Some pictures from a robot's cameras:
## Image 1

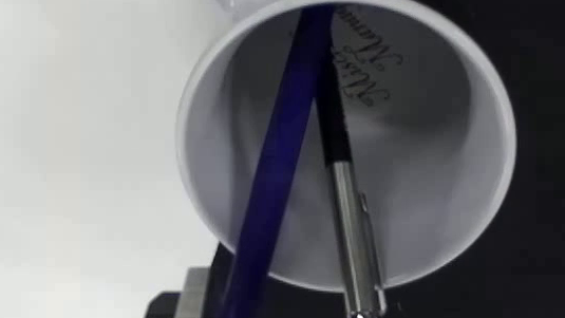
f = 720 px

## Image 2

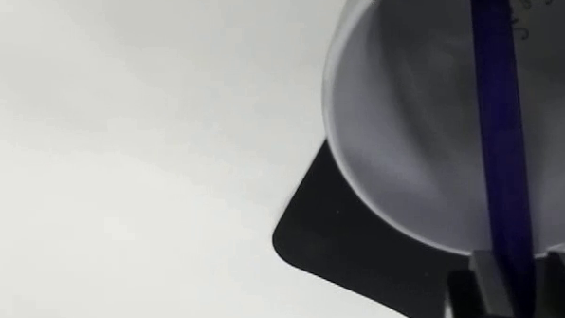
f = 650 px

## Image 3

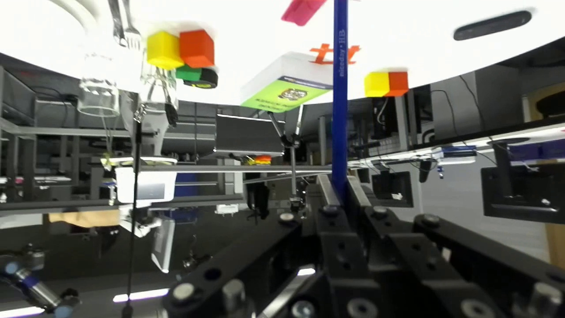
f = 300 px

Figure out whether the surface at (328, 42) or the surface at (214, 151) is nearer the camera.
The surface at (328, 42).
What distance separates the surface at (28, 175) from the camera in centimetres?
Around 282.3 cm.
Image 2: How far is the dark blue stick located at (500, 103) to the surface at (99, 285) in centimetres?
Around 27.8 cm.
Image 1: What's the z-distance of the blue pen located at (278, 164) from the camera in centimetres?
Around 20.9 cm.
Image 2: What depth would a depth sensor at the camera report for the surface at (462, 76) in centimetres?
Around 22.7 cm.
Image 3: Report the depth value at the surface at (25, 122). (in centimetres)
Around 261.8 cm.
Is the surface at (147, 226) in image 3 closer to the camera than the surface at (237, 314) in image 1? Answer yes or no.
No.
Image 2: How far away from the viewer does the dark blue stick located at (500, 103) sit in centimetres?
Around 16.2 cm.
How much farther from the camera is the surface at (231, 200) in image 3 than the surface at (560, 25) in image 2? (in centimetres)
257.9 cm.
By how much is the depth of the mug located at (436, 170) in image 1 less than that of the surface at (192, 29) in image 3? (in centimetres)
32.1 cm.
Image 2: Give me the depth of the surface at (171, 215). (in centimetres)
Around 33.1 cm.
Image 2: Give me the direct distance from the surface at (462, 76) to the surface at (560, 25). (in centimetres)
Around 3.8 cm.
